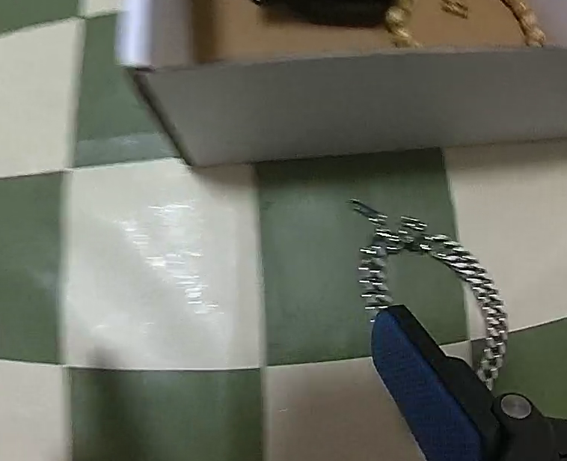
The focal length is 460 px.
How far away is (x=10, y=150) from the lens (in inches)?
6.72

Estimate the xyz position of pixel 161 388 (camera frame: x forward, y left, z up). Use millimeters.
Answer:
(152, 41, -57)

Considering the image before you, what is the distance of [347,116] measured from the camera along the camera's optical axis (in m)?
0.134

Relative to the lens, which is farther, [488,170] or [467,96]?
[488,170]

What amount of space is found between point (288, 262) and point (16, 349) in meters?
0.111

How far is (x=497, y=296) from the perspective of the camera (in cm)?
15.7

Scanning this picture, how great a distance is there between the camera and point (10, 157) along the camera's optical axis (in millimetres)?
170

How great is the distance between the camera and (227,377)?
154mm

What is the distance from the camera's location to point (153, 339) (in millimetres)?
156

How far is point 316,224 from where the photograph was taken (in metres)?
0.164

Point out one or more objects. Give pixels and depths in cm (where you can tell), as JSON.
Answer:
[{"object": "bead bracelet", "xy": [463, 2]}, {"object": "silver chain", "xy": [440, 273]}, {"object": "box", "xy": [396, 84], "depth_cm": 11.7}]

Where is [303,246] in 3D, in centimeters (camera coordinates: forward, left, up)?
(16.3, -0.7, -0.6)

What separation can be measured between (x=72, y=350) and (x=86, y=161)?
7.5 centimetres

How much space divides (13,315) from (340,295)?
125 mm

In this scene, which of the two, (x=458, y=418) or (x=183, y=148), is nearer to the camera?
(x=458, y=418)

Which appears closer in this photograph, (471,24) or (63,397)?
(63,397)

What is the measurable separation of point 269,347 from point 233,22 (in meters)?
0.131

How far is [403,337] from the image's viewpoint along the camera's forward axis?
4.14 inches
